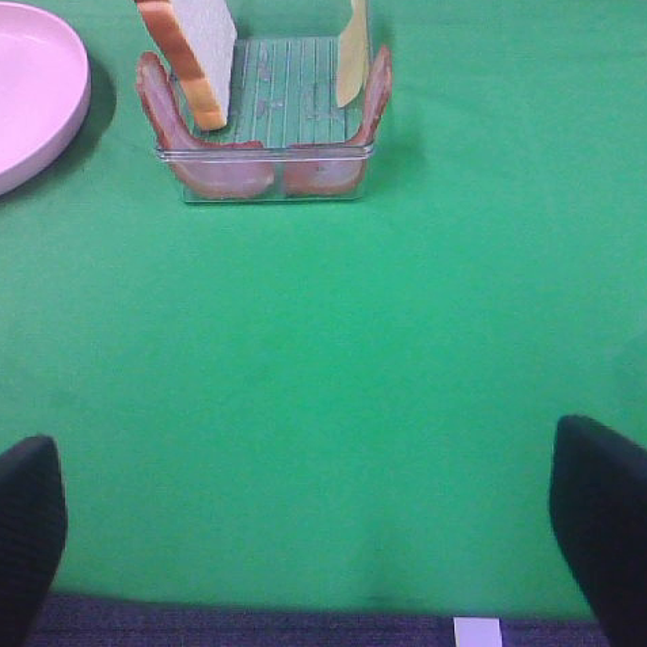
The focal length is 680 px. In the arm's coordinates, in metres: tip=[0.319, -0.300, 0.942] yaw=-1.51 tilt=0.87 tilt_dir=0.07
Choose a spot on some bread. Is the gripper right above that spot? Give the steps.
Bread: at (193, 29)
Spot straight below the gripper: (290, 594)
Error right in the picture ≈ -0.060 m
Error up in the picture ≈ 0.326 m
Picture right, in the arm's axes = (cos(yaw), sin(yaw)) = (cos(-1.51), sin(-1.51)) = (0.061, -0.998)
Picture up, in the arm's axes = (-sin(yaw), cos(yaw)) = (0.998, 0.061)
Move = error right × picture right + error up × picture up = -0.060 × (0.061, -0.998) + 0.326 × (0.998, 0.061) = (0.322, 0.080) m
Target = tip + move = (0.319, -0.300) + (0.322, 0.080) = (0.641, -0.220) m
Length of the move = √(0.322² + 0.080²) = 0.332 m
Lined up (within 0.02 m)? 0.332 ≥ 0.02, so no
